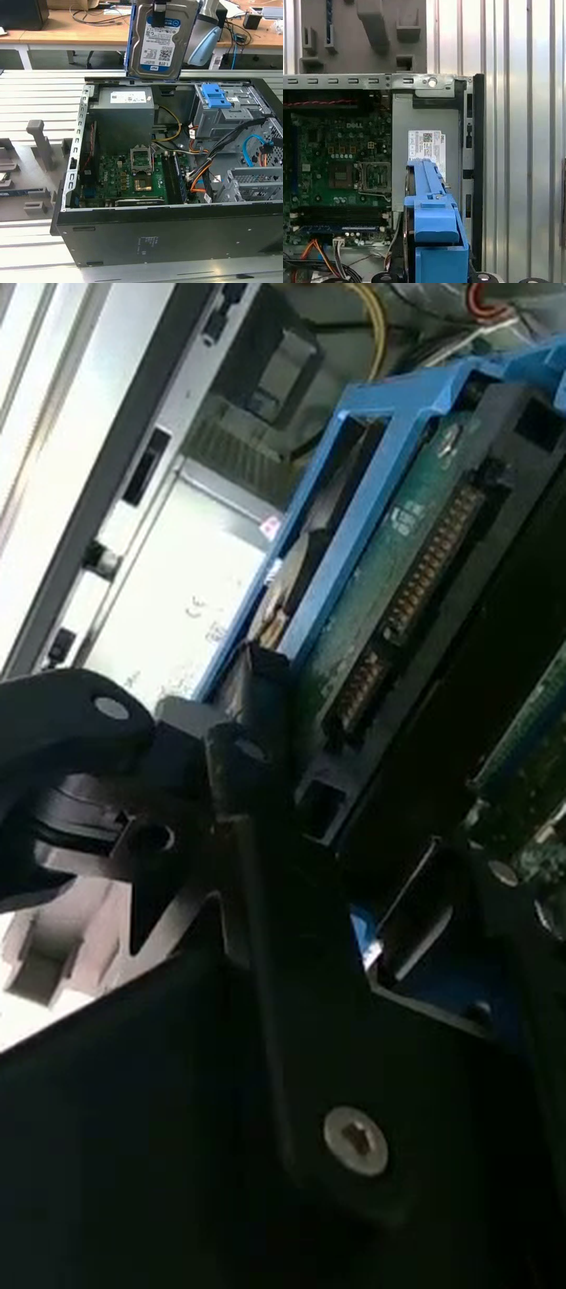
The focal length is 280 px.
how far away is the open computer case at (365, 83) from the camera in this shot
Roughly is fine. ~0.30 metres
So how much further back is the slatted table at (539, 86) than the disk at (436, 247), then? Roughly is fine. ~0.38 metres
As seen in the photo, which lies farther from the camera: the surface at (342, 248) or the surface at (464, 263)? The surface at (342, 248)
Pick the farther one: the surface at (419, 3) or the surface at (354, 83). The surface at (419, 3)
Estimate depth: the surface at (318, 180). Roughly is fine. ~0.45 metres
